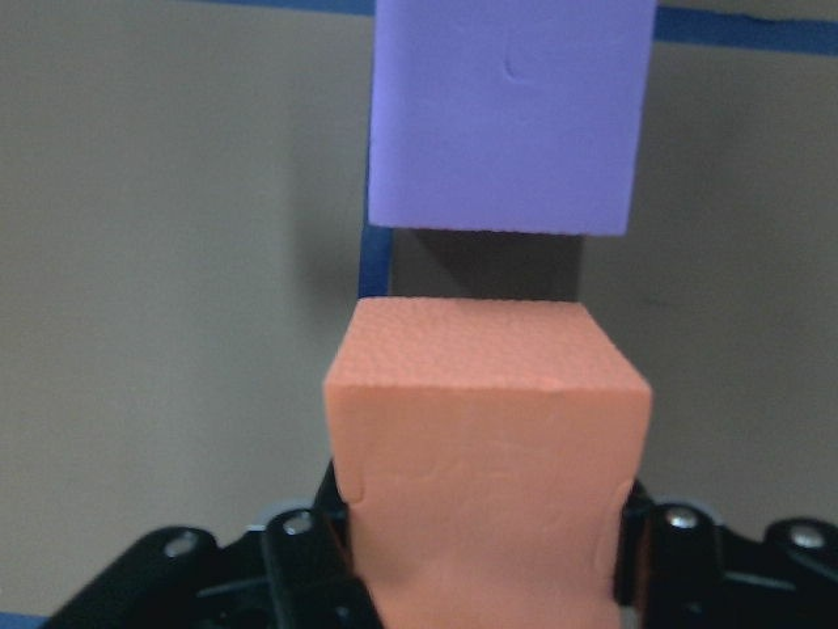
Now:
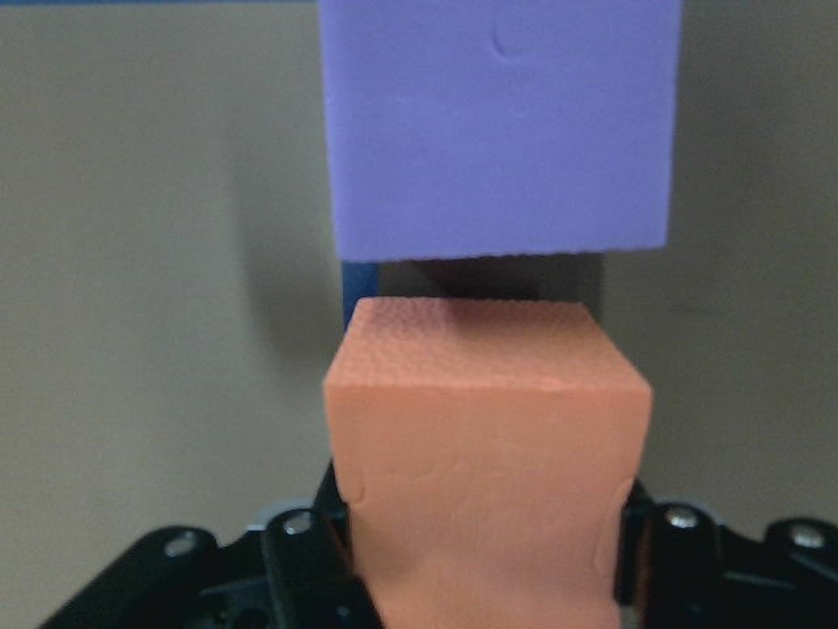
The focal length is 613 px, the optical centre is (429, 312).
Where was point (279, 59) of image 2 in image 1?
[327, 61]
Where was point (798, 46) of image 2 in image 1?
[759, 88]
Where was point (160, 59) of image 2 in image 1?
[227, 52]
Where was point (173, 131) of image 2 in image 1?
[232, 113]
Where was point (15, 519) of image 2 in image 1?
[57, 438]
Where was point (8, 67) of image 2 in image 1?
[98, 47]
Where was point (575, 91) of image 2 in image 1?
[564, 108]
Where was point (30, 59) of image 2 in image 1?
[118, 42]
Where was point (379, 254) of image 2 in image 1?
[403, 222]
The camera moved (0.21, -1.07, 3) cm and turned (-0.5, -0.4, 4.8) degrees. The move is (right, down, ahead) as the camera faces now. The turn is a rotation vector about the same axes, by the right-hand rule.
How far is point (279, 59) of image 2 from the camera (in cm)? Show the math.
In image 1: (327, 61)
Lens distortion: small
Without the rotation = (327, 61) rotated by (0.5, 0.4, -4.8) degrees = (310, 64)
Disparity in x = 310 - 279 = 31 px
Pixels from centre = 310 - 429 = -119 px
Depth = (focal length · move right - pixels from centre · move ahead) / disparity = (613 · 0.21 - (-119) · 3) / 31 = (128.73 - (-357)) / 31 = 485.73 / 31 = 15.7 cm
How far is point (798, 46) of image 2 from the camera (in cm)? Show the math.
In image 1: (759, 88)
Lens distortion: small
Without the rotation = (759, 88) rotated by (0.5, 0.4, -4.8) degrees = (745, 54)
Disparity in x = 745 - 798 = -53 px
Pixels from centre = 745 - 429 = 316 px
Depth = (focal length · move right - pixels from centre · move ahead) / disparity = (613 · 0.21 - 316 · 3) / (-53) = (128.73 - 948) / (-53) = -819.27 / (-53) = 15.5 cm
